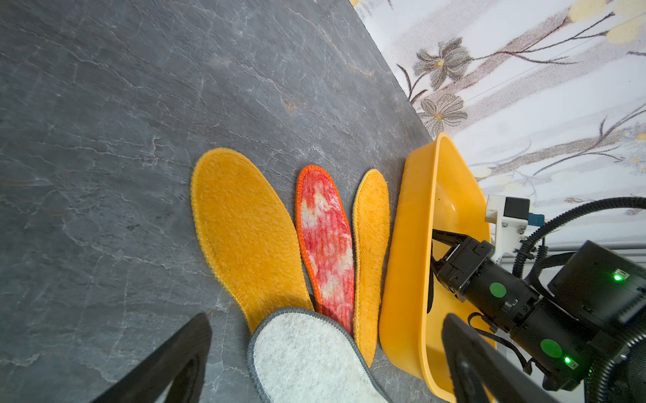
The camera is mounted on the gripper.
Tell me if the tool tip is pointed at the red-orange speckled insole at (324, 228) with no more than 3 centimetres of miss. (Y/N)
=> N
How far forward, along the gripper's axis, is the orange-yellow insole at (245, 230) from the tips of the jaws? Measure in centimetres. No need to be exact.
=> 10
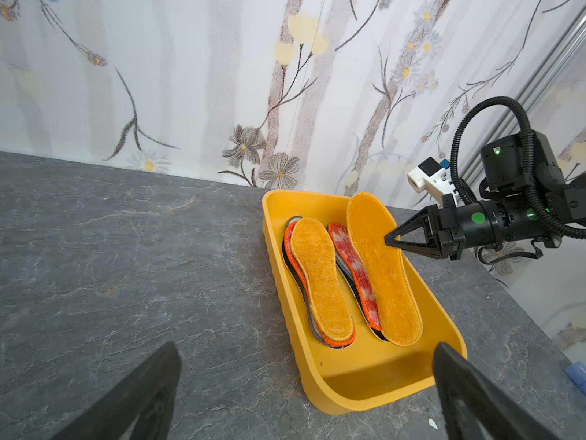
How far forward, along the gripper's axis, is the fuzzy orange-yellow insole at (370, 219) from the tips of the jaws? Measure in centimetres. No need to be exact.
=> 31
